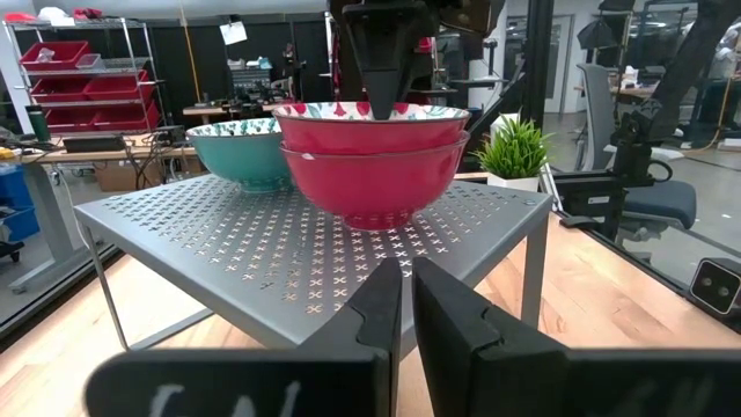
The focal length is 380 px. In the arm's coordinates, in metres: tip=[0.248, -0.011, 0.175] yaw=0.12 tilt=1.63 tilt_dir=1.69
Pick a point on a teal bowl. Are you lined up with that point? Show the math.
Teal bowl: at (237, 145)
Going straight down, the gripper lands: below the image
Error right in the image ≈ -0.112 m
Error up in the image ≈ 0.187 m
Image right, in the arm's axes = (cos(yaw), sin(yaw)) = (cos(0.12), sin(0.12)) = (0.993, 0.120)
Image up, in the arm's axes = (-sin(yaw), cos(yaw)) = (-0.120, 0.993)
Move = error right × image right + error up × image up = -0.112 × (0.993, 0.120) + 0.187 × (-0.120, 0.993) = (-0.134, 0.172) m
Goal = tip + move = (0.248, -0.011) + (-0.134, 0.172) = (0.114, 0.161) m
Length of the move = √((-0.134)² + 0.172²) = 0.218 m
Lined up (within 0.02 m)? 0.218 ≥ 0.02, so no
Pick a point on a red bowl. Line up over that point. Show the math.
Red bowl: at (372, 189)
Going straight down, the gripper lands: below the image
Error right in the image ≈ -0.011 m
Error up in the image ≈ 0.088 m
Image right, in the arm's axes = (cos(yaw), sin(yaw)) = (cos(0.12), sin(0.12)) = (0.993, 0.120)
Image up, in the arm's axes = (-sin(yaw), cos(yaw)) = (-0.120, 0.993)
Move = error right × image right + error up × image up = -0.011 × (0.993, 0.120) + 0.088 × (-0.120, 0.993) = (-0.021, 0.086) m
Goal = tip + move = (0.248, -0.011) + (-0.021, 0.086) = (0.227, 0.075) m
Length of the move = √((-0.021)² + 0.086²) = 0.089 m
Lined up before moving (within 0.02 m)? 0.089 ≥ 0.02, so no
